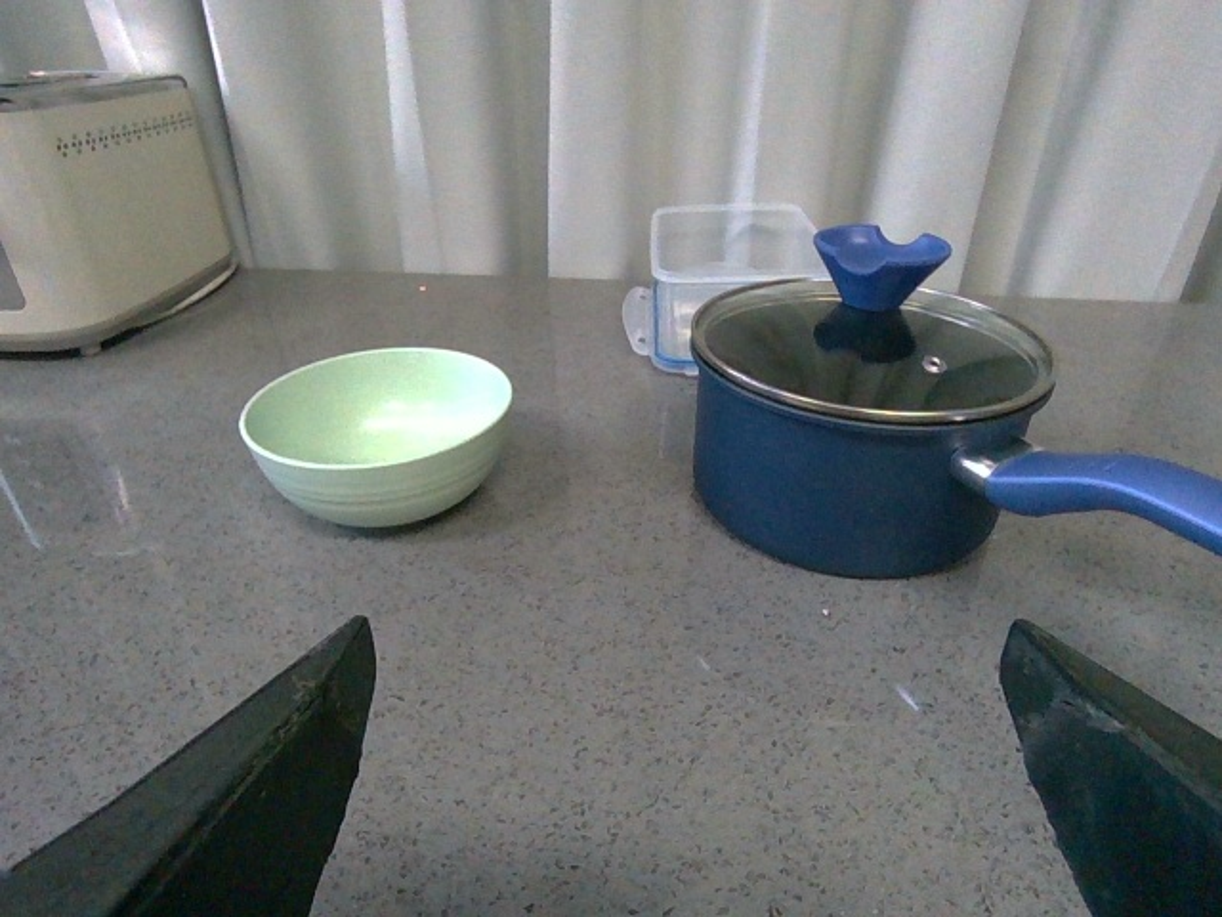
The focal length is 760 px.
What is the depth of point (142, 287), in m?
0.617
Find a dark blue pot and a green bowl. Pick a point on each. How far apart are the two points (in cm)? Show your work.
Dark blue pot: pixel (869, 449), depth ≈ 30.9 cm
Green bowl: pixel (377, 432), depth ≈ 44.2 cm
Difference across the image ≈ 24.2 cm
Depth difference = 44.2 - 30.9 = 13.3 cm
Straight-line distance = √(difference across the image² + depth difference²) = √(24.2² + 13.3²) = 27.6 cm
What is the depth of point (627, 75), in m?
0.648
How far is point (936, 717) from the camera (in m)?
0.282
